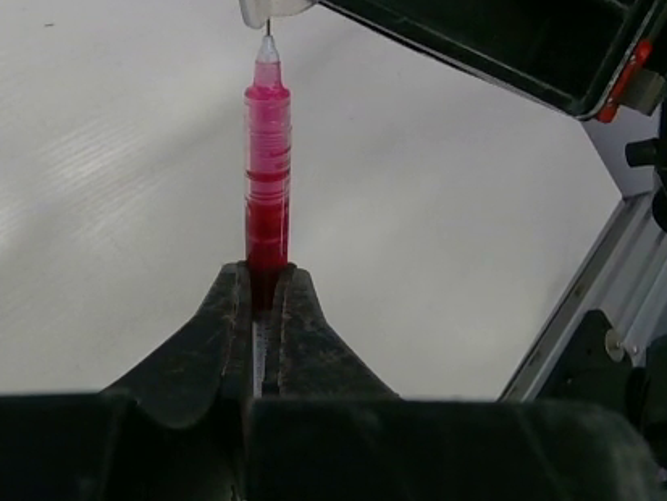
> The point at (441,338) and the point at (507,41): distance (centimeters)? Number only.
35.9
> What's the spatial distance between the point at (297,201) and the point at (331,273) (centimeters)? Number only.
5.3
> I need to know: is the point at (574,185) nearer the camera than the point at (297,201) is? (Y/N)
N
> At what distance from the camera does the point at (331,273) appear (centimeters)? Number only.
42.3
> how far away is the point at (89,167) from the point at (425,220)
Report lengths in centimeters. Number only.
25.7
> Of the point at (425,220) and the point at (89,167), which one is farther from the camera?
point at (425,220)
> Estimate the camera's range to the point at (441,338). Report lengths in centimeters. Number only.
47.6
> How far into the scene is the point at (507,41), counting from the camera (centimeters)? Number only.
13.7
